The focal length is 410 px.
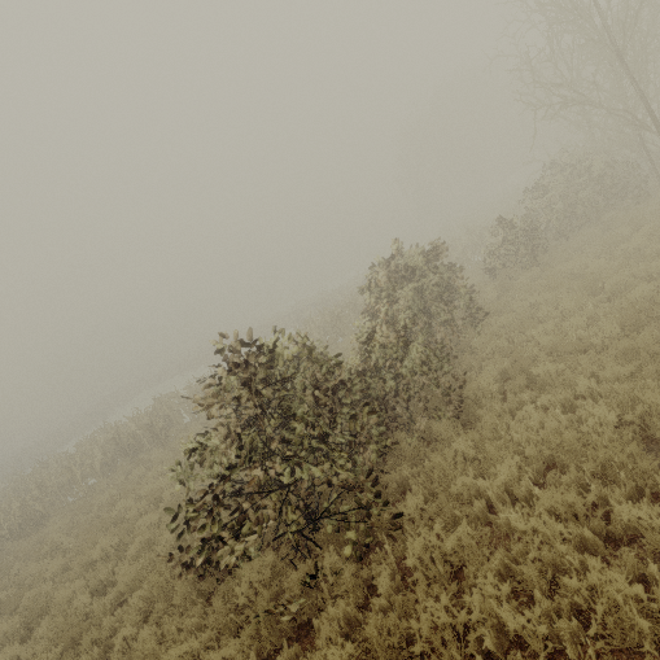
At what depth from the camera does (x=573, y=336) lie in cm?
886

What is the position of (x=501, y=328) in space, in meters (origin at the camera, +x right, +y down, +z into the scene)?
(4.64, -0.07, 11.41)

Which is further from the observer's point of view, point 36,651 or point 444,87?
point 444,87

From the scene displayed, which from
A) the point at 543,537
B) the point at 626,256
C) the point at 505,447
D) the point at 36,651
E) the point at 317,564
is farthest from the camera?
the point at 626,256

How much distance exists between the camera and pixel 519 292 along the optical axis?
13.2m

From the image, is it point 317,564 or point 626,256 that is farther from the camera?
point 626,256

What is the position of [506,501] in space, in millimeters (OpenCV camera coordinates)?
(2390, 2306, 5855)

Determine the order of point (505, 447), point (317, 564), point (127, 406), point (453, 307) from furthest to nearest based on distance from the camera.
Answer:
point (127, 406) > point (453, 307) > point (505, 447) > point (317, 564)

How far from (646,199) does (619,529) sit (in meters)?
16.5

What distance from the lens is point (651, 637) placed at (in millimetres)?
3549

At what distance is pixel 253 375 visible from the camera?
605 centimetres

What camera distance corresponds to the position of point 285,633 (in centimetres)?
580

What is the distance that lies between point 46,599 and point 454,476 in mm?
9215

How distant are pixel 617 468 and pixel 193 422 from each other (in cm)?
1695

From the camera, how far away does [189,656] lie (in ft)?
19.1

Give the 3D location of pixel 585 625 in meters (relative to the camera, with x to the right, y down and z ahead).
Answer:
(2.42, 2.79, 4.18)

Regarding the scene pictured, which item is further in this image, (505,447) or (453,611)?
(505,447)

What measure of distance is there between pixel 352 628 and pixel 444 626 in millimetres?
1501

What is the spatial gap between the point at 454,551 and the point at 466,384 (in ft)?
12.5

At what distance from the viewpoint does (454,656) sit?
423 centimetres

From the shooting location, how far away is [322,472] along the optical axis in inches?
231
